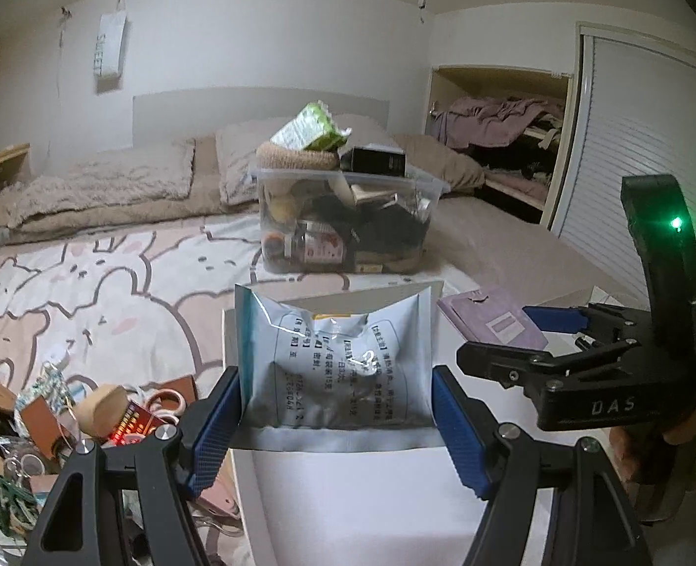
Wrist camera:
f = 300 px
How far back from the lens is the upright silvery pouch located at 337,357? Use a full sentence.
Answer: From the viewpoint of this photo, the upright silvery pouch located at 337,357 is 10.7 centimeters away.
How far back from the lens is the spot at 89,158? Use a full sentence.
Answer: From the viewpoint of this photo, the spot at 89,158 is 73.3 centimeters away.
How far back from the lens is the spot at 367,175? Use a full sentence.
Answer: From the viewpoint of this photo, the spot at 367,175 is 49.3 centimeters away.
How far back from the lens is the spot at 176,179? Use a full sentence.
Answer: From the viewpoint of this photo, the spot at 176,179 is 77.6 centimeters away.
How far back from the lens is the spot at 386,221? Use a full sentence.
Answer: From the viewpoint of this photo, the spot at 386,221 is 56.3 centimeters away.
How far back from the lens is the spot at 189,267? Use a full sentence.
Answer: From the viewpoint of this photo, the spot at 189,267 is 55.0 centimeters away.
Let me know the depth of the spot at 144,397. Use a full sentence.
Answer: The depth of the spot at 144,397 is 28.1 centimeters.
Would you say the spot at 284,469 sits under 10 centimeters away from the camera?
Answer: no
